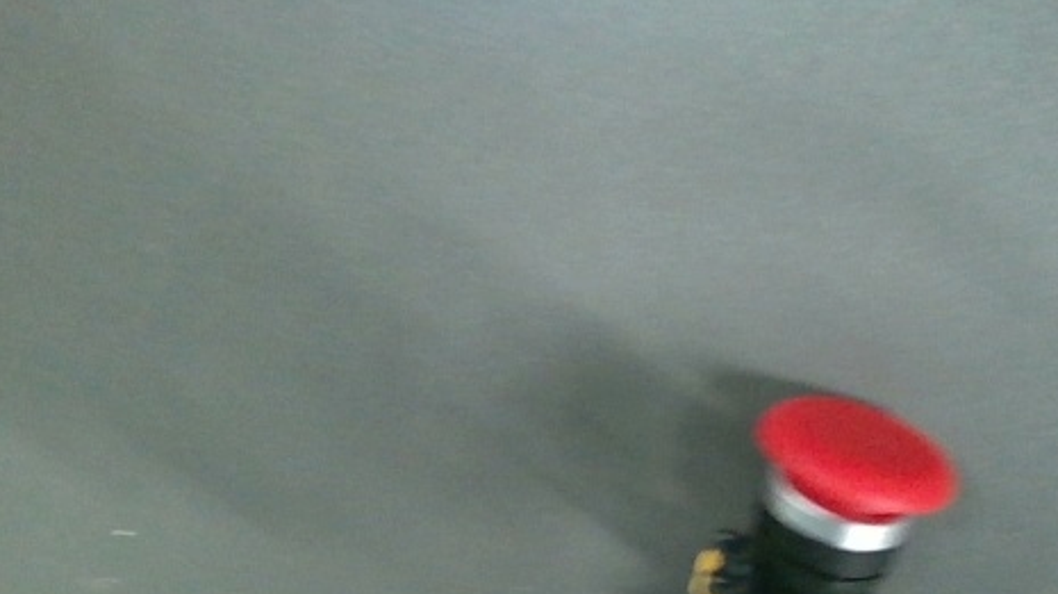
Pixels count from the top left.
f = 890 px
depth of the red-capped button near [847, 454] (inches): 7
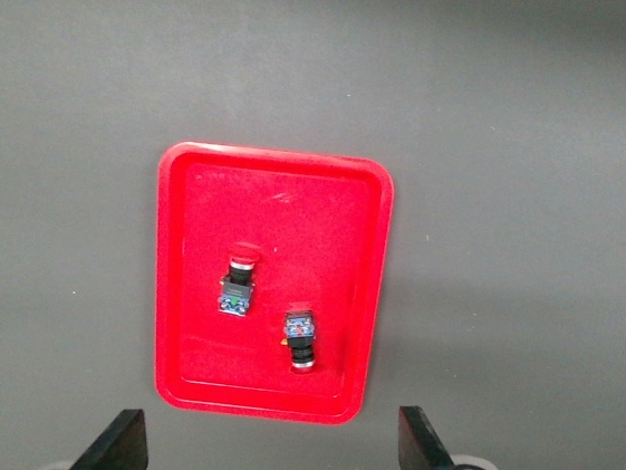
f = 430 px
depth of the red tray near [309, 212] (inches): 20
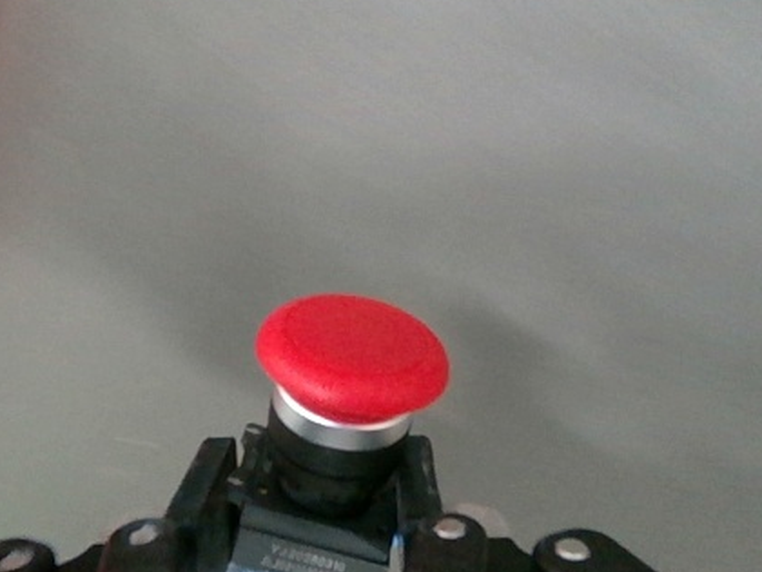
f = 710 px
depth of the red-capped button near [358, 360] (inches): 5
